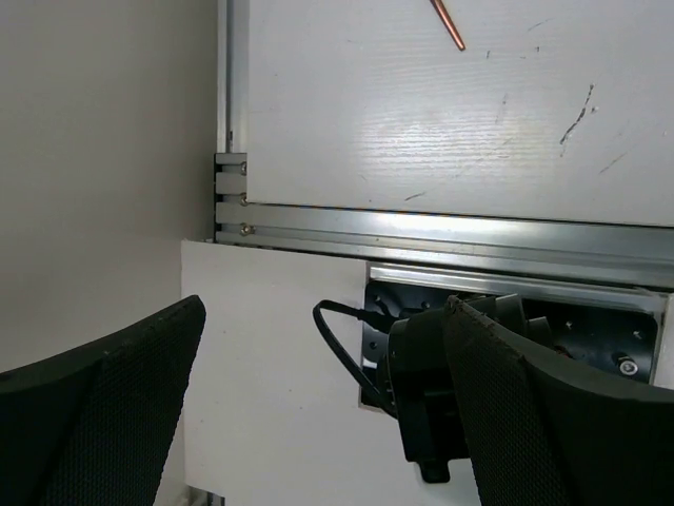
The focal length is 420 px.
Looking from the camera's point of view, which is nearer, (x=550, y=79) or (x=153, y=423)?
(x=153, y=423)

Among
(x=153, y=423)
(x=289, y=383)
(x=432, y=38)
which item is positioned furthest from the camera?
(x=289, y=383)

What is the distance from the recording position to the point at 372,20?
31.8 centimetres

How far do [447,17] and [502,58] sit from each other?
51mm

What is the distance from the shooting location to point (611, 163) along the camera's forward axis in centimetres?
27.1

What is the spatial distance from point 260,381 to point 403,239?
0.193 metres

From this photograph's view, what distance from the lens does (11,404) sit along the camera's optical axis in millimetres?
62

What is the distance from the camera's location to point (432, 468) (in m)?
0.187

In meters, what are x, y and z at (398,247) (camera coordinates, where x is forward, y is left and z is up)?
(0.336, -0.050, 0.008)

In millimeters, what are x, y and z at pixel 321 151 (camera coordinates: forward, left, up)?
(349, 13, 89)

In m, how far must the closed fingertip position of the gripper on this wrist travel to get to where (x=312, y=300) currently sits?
0.214

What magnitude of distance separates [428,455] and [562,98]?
0.244m

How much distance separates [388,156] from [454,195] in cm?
6.1

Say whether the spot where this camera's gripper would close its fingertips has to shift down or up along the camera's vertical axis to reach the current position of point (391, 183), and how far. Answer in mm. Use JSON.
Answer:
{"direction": "up", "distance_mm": 75}

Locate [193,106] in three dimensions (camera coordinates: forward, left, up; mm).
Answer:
(397, 139, 144)

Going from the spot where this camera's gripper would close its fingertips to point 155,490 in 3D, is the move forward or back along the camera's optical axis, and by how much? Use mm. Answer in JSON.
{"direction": "back", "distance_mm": 39}

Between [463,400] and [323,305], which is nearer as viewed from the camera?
[463,400]

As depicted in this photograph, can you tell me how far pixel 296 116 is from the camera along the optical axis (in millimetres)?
353

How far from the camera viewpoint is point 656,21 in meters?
0.252

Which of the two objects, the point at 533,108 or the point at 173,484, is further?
the point at 173,484

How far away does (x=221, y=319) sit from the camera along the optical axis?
0.402 m

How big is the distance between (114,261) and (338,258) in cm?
18.6

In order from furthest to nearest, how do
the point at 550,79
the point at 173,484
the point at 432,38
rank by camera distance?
1. the point at 173,484
2. the point at 432,38
3. the point at 550,79

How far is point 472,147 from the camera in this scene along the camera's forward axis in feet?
0.994

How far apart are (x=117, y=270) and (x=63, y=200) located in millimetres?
72

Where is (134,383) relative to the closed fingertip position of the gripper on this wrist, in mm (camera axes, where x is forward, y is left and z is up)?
(-51, 42, -14)

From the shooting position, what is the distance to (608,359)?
27.9 centimetres
